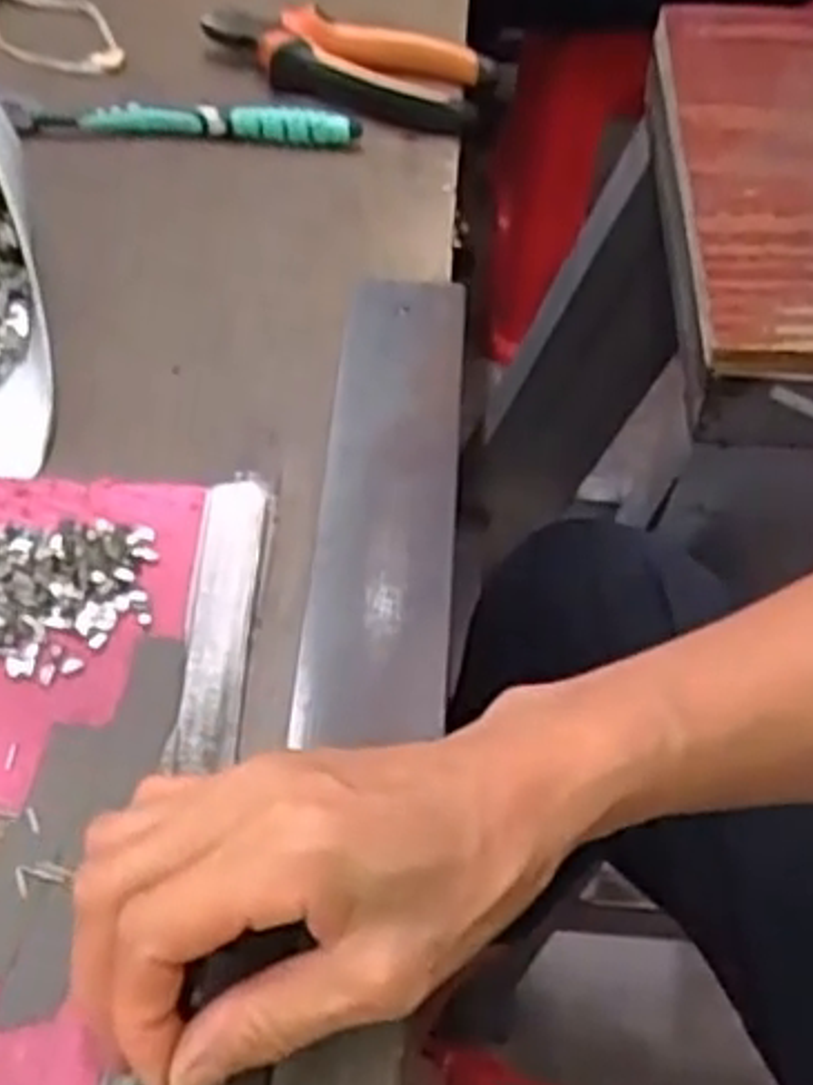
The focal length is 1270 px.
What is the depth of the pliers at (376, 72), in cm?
63.8
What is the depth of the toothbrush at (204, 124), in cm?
61.1
